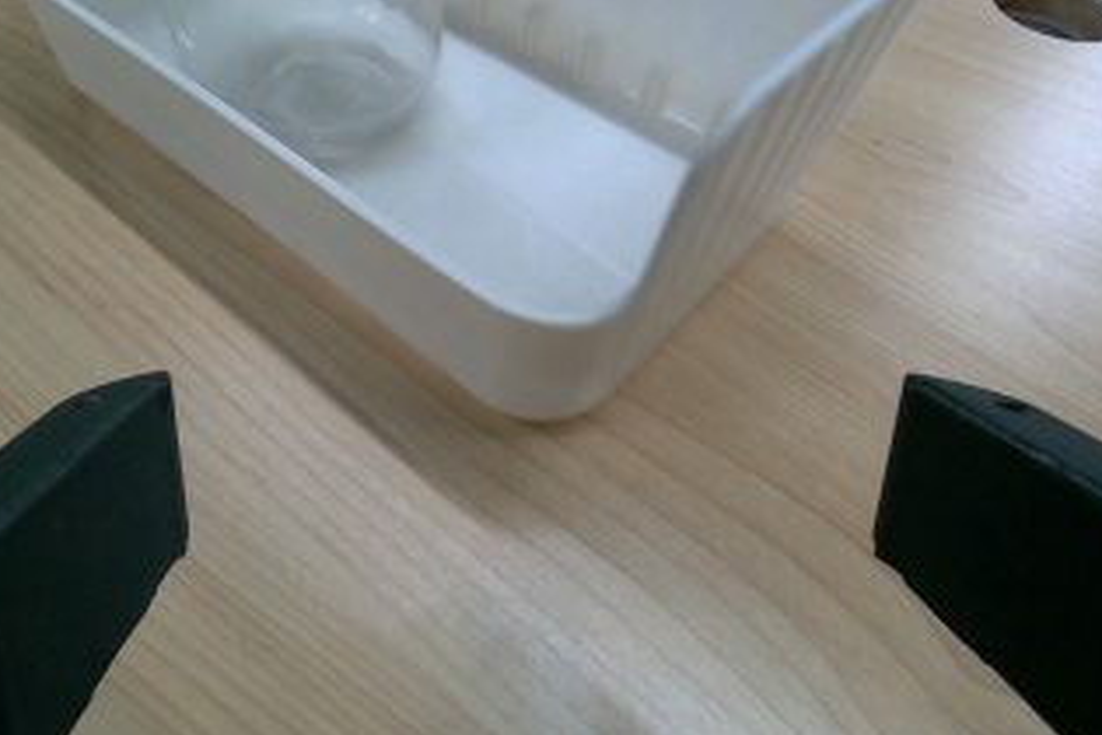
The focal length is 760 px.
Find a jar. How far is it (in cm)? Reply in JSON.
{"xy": [306, 19], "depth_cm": 19.0}
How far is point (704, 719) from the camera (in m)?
0.15
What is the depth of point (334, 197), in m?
0.16
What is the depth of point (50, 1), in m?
0.20
